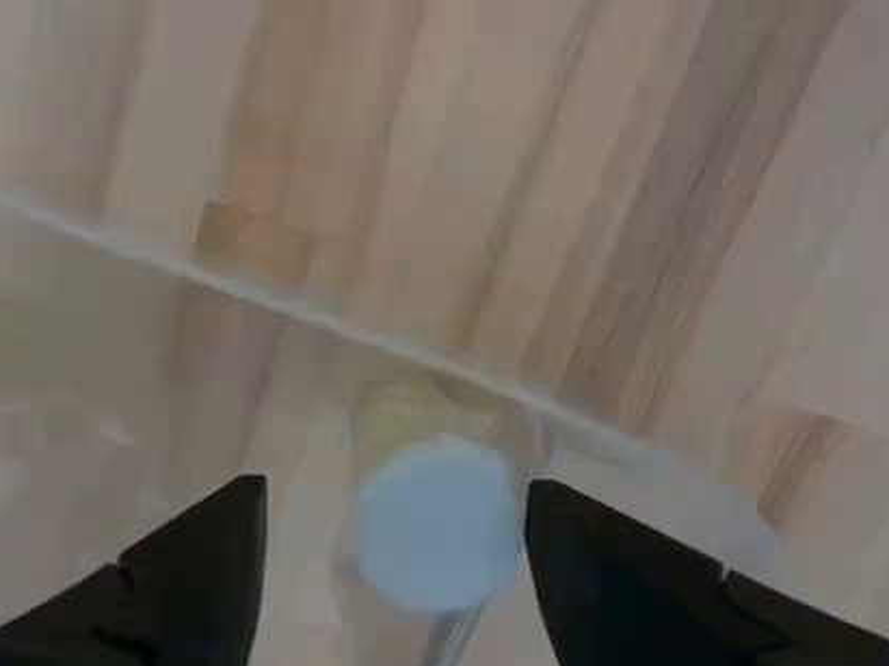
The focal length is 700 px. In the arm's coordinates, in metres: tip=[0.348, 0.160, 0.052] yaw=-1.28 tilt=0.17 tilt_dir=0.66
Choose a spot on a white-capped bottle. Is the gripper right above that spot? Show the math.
White-capped bottle: pixel (438, 520)
Spot straight below the gripper: (411, 518)
Gap right in the image ~ 0.004 m
Gap up in the image ~ 0.002 m
Image right, in the arm's axes = (cos(yaw), sin(yaw)) = (cos(-1.28), sin(-1.28)) = (0.287, -0.958)
Image up, in the arm's axes = (-sin(yaw), cos(yaw)) = (0.958, 0.287)
Move = gap right * image right + gap up * image up = 0.004 * (0.287, -0.958) + 0.002 * (0.958, 0.287) = (0.003, -0.003) m
Goal = tip + move = (0.348, 0.160) + (0.003, -0.003) = (0.351, 0.157) m
Length of the move = sqrt(0.003**2 + (-0.003)**2) = 0.004 m
Lined up (within 0.02 m)? 0.004 < 0.02, so yes
